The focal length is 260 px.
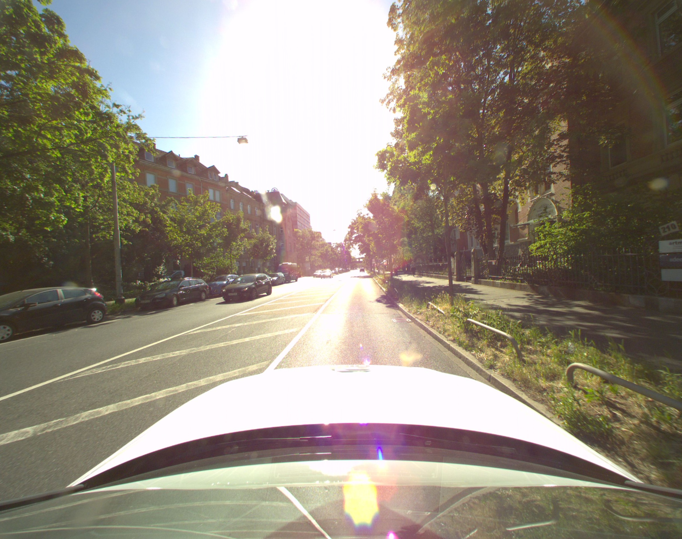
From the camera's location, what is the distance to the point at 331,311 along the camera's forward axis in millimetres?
9300

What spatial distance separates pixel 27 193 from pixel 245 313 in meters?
12.5

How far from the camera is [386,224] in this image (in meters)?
20.5

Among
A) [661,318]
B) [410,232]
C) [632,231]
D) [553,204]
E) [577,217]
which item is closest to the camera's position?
[661,318]

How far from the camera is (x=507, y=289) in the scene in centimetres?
1089

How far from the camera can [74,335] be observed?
7298 mm

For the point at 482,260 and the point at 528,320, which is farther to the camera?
the point at 482,260

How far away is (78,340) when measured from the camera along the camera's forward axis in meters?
6.64

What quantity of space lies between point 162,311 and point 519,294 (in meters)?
14.9

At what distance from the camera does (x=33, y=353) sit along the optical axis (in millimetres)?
5455

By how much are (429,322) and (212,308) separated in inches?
386

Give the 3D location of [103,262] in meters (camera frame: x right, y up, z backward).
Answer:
(-18.36, 0.41, -19.30)

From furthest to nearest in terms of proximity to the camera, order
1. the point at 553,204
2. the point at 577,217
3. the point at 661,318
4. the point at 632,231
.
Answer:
the point at 553,204 → the point at 577,217 → the point at 632,231 → the point at 661,318

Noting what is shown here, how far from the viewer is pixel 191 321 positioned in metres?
8.22

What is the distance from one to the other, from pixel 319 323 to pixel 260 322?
5.67 ft

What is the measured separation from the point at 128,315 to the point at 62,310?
2.86 metres

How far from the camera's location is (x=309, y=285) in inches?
952

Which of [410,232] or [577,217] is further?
[410,232]

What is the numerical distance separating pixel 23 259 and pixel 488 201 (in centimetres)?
2414

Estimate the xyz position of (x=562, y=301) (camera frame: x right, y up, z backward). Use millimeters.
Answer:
(6212, -942, -7302)

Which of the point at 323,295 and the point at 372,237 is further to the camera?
the point at 372,237

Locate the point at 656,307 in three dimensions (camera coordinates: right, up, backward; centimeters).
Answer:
(661, -83, -543)

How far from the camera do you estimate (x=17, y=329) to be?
7.39m
